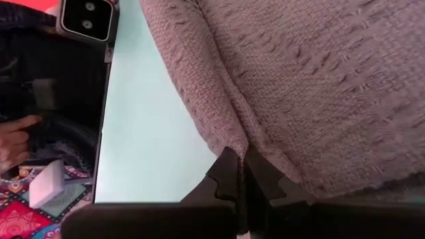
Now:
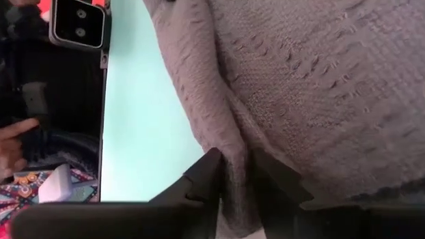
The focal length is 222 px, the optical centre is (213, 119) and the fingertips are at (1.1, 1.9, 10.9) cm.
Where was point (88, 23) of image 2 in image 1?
[95, 16]
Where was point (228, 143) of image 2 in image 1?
[237, 138]
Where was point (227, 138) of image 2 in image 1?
[236, 134]
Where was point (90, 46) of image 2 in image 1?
[96, 39]
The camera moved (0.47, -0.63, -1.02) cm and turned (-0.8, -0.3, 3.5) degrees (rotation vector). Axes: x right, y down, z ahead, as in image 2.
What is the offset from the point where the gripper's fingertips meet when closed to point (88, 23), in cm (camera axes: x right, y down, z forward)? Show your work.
Match in image 1: (95, 16)
Lens distortion: small
Corrected for the turn = (95, 16) rotated by (0.8, 0.3, -3.5) degrees = (90, 20)
Parallax in y = 20 - 23 = -3 px, too small to triangulate
Depth by eye ≈ 23.9 cm
Right of the camera ≈ -13.6 cm
Down from the camera ≈ -10.5 cm
Offset = (right, down, depth) - fingertips = (-13.6, -10.5, 23.9) - (1.1, 1.9, 10.9) = (-14.7, -12.4, 13.0) cm
Would the fingertips close on that exact spot? no
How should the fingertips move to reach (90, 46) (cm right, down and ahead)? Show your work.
Match in image 1: (96, 39)
Lens distortion: small
Corrected for the turn = (96, 39) rotated by (0.8, 0.3, -3.5) degrees = (92, 43)
Parallax in y = 43 - 46 = -3 px, too small to triangulate
Depth by eye ≈ 24.1 cm
Right of the camera ≈ -13.4 cm
Down from the camera ≈ -8.1 cm
Offset = (right, down, depth) - fingertips = (-13.4, -8.1, 24.1) - (1.1, 1.9, 10.9) = (-14.5, -10.0, 13.2) cm
Would the fingertips close on that exact spot? no
